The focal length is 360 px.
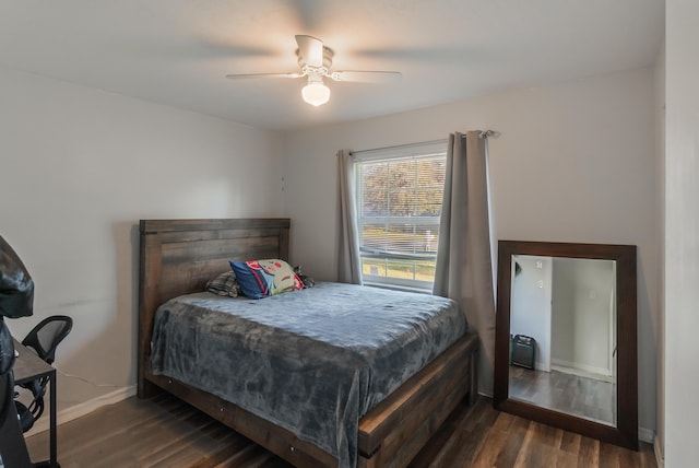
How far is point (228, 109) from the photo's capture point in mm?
3180

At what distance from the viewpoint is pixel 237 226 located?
351 cm

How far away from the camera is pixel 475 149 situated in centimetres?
281

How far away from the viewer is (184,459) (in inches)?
82.5

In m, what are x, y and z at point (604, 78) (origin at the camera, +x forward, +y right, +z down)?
(2.38, 1.70, -1.04)

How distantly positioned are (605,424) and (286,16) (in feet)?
9.99

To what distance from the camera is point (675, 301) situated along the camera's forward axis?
1.59 feet

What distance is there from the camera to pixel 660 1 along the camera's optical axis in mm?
1549

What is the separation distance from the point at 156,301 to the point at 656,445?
3.52m

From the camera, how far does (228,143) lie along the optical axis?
3.55 m

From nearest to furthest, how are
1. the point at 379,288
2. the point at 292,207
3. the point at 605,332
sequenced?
the point at 605,332 < the point at 379,288 < the point at 292,207

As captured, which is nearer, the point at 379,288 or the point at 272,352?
the point at 272,352

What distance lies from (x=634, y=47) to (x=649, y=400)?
7.02 ft

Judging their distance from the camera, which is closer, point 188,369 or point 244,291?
point 188,369

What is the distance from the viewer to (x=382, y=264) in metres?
3.55

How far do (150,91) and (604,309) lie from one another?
11.8 feet

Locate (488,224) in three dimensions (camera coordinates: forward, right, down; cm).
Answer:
(279, 109, -7)

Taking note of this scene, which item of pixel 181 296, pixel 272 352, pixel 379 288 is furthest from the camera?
pixel 379 288

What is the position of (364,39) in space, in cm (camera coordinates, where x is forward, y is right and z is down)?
(192, 8, -104)

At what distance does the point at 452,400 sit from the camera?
2449 millimetres

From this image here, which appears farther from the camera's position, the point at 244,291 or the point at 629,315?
the point at 244,291

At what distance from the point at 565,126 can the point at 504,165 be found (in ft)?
1.54

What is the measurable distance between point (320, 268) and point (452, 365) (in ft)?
6.09
